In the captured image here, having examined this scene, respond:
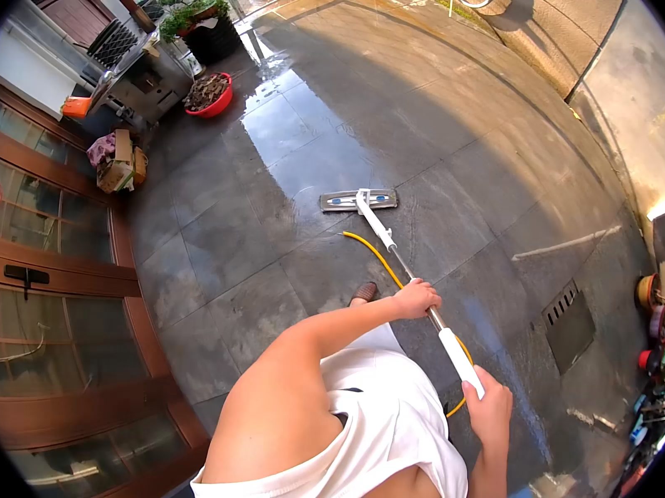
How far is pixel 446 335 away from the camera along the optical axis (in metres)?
0.459

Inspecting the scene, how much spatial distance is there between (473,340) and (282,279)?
3.918 feet

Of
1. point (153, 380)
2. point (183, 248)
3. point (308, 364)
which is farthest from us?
point (183, 248)

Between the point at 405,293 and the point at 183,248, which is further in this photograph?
the point at 183,248

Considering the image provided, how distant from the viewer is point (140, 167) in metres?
1.747

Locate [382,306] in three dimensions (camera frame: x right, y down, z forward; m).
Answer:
(0.097, 0.114, 0.488)

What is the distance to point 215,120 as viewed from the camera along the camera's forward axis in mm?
1762

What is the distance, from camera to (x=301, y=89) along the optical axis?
1740mm

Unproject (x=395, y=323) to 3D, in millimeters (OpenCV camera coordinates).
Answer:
(351, 419, 1350)

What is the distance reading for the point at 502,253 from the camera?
1.313 metres

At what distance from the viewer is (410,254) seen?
140.4cm

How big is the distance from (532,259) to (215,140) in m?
2.457

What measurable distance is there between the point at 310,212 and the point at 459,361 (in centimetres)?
125.5

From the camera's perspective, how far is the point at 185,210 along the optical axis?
1.665m

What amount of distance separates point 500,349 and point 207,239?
2016 mm

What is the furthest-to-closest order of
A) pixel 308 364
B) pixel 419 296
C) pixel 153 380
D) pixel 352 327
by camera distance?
pixel 153 380 > pixel 419 296 > pixel 352 327 > pixel 308 364

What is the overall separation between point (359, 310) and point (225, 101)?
2.047m

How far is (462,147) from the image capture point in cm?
145.9

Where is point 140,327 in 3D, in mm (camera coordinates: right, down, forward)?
(-1369, 587, 1388)

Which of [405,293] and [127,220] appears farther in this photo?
[127,220]

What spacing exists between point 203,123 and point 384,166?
1560 millimetres

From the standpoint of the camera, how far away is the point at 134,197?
1.729 metres

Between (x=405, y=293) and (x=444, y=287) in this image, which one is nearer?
(x=405, y=293)
